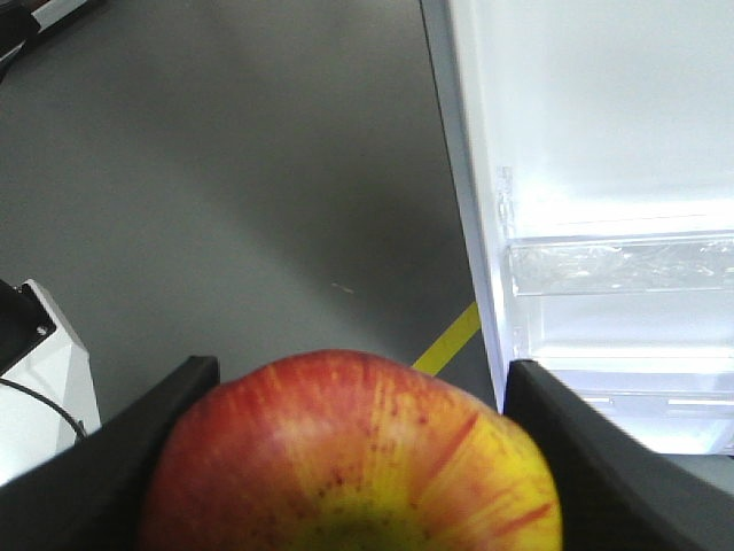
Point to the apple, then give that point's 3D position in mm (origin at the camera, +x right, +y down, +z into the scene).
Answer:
(349, 458), at (-3, 29, 81)

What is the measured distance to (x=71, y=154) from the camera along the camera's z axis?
2.018m

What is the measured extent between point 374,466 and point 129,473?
3.4 cm

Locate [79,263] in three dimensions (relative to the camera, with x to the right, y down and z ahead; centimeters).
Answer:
(-92.3, 2.7, 182.7)

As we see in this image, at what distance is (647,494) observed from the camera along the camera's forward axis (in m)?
0.072

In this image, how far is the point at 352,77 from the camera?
193.3cm

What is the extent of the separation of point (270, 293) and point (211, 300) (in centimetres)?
16.5

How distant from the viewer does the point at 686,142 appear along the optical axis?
0.427m

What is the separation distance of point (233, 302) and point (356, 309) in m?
0.331

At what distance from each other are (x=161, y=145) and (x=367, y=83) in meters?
0.734

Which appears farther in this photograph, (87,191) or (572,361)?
(87,191)

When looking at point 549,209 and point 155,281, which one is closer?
point 549,209

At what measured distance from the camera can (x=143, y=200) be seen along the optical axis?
1794 millimetres

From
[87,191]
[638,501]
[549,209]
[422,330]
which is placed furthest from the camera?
[87,191]

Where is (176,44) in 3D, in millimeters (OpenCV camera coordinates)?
(-793, -869, 2357)

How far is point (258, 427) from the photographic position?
88 millimetres

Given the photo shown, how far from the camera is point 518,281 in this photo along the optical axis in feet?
1.659

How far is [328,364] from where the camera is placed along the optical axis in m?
0.092
